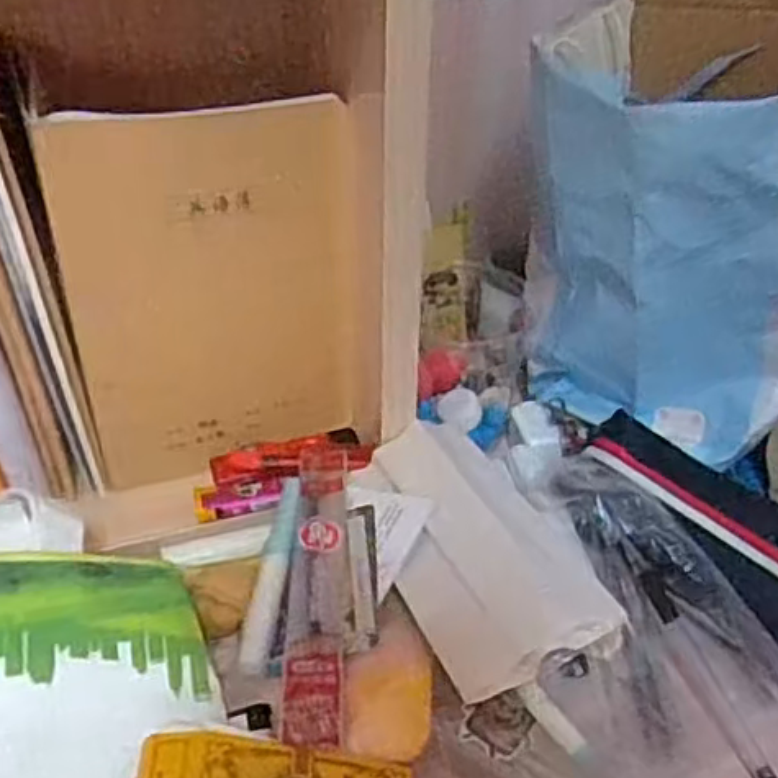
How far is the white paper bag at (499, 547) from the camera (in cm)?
44.1
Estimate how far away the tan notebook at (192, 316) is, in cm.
46.5
